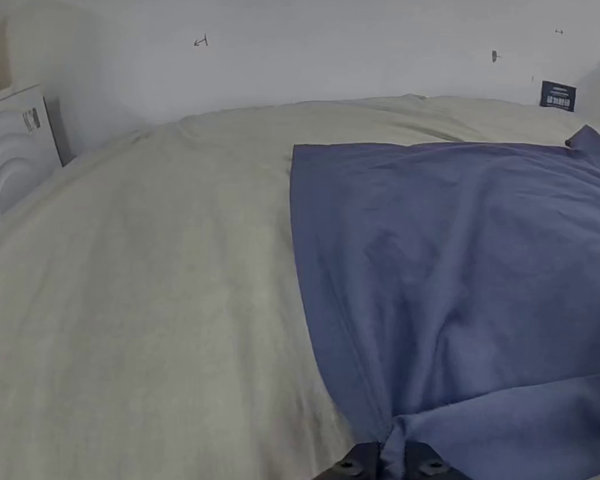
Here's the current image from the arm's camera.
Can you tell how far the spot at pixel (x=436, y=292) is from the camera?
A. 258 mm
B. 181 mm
B
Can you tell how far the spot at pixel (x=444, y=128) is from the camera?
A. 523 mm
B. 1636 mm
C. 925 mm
A
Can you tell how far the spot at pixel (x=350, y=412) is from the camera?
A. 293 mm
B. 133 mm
B
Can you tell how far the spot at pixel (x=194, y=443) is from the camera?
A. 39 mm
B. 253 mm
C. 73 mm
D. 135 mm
D
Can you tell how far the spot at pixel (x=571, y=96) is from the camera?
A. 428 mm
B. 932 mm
B
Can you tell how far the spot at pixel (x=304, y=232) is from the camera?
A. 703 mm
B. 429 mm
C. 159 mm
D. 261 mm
D
